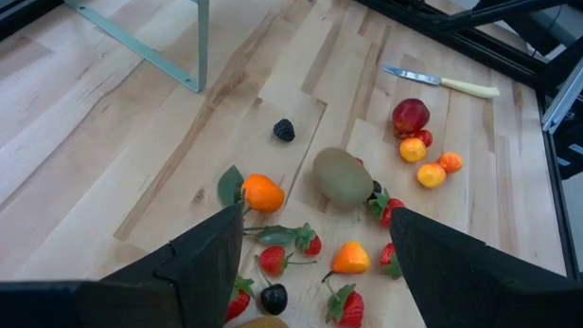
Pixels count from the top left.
Which has the larger distance to the camera, the point at (572, 35) or the point at (459, 135)?
Answer:
The point at (572, 35)
Distance of the point at (193, 93) from the lens? Roughly is fine. Write numbers in words.
Answer:
Thirty-seven centimetres
Say which is nearer to the lens: the point at (157, 139) or the point at (268, 78).
Answer:
The point at (157, 139)
